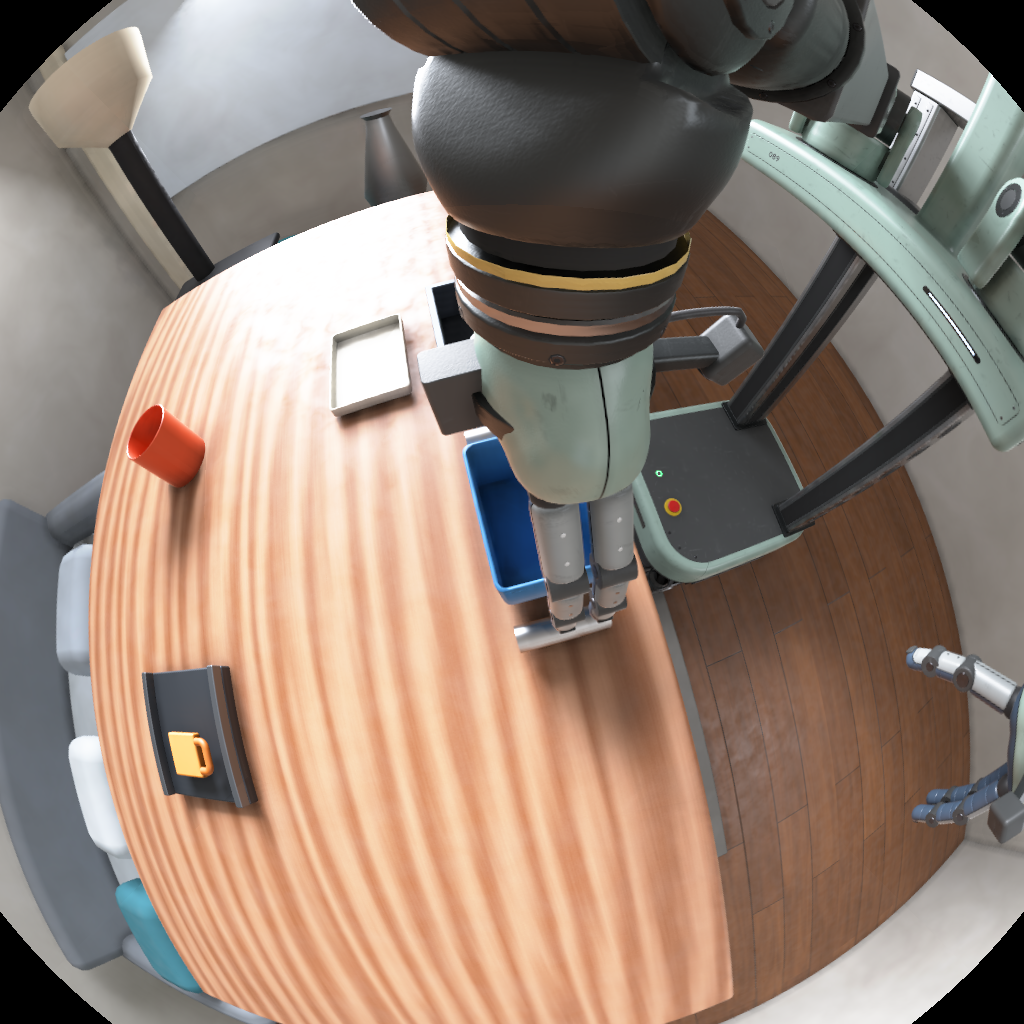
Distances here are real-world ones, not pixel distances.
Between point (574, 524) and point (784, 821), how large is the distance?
5.118ft

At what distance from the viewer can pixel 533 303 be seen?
0.07 meters

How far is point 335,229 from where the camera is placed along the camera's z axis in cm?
66.4

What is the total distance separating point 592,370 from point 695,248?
2492 mm

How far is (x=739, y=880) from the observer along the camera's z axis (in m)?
0.75

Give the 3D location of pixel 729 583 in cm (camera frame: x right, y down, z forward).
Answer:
(71.3, 23.4, 113.3)

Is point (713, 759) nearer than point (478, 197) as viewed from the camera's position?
No

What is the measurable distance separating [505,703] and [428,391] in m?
0.32

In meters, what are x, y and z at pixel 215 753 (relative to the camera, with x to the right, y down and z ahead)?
(-0.349, 0.284, 0.304)

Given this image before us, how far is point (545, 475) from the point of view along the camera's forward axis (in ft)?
0.38

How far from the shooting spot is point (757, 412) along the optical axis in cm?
96.7

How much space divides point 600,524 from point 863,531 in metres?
1.73

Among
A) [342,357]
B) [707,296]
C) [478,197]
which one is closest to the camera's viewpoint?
[478,197]

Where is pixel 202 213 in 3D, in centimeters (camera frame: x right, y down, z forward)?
(-181.4, -174.9, 128.8)

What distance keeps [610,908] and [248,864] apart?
0.43 m

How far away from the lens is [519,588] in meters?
0.26

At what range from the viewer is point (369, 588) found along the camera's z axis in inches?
15.21

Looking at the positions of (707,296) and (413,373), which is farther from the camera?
(707,296)

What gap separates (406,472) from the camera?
430 mm

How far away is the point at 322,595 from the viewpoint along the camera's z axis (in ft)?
1.26

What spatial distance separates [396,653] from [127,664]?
47.9 centimetres

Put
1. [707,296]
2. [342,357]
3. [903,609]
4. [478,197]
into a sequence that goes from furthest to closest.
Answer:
1. [707,296]
2. [903,609]
3. [342,357]
4. [478,197]

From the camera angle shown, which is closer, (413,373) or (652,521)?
(413,373)
